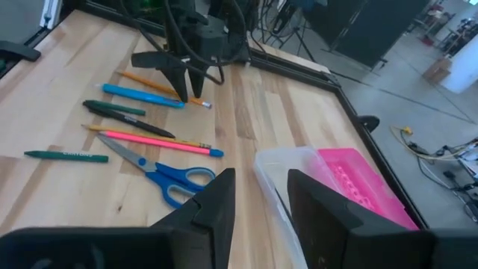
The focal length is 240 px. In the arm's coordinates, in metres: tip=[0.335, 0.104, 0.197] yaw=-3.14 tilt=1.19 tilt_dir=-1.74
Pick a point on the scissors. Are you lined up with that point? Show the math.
Scissors: at (168, 176)
Where the gripper would land, going straight down: below the image
Gap right in the image ≈ -0.029 m
Gap up in the image ≈ 0.133 m
Image right, in the arm's axes = (cos(yaw), sin(yaw)) = (cos(-3.14), sin(-3.14)) = (-1.000, -0.002)
Image up, in the arm's axes = (-sin(yaw), cos(yaw)) = (0.002, -1.000)
Move = gap right × image right + gap up × image up = -0.029 × (-1.000, -0.002) + 0.133 × (0.002, -1.000) = (0.029, -0.133) m
Target = tip + move = (0.335, 0.104) + (0.029, -0.133) = (0.364, -0.029) m
Length of the move = √(0.029² + (-0.133)²) = 0.136 m
Lined up (within 0.02 m)? 0.136 ≥ 0.02, so no
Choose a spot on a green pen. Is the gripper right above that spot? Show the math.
Green pen: at (54, 155)
Where the gripper would land, going straight down: below the image
Gap right in the image ≈ -0.167 m
Gap up in the image ≈ 0.126 m
Image right, in the arm's axes = (cos(yaw), sin(yaw)) = (cos(-3.14), sin(-3.14)) = (-1.000, -0.002)
Image up, in the arm's axes = (-sin(yaw), cos(yaw)) = (0.002, -1.000)
Move = gap right × image right + gap up × image up = -0.167 × (-1.000, -0.002) + 0.126 × (0.002, -1.000) = (0.167, -0.126) m
Target = tip + move = (0.335, 0.104) + (0.167, -0.126) = (0.502, -0.022) m
Length of the move = √(0.167² + (-0.126)²) = 0.209 m
Lined up (within 0.02 m)? 0.209 ≥ 0.02, so no
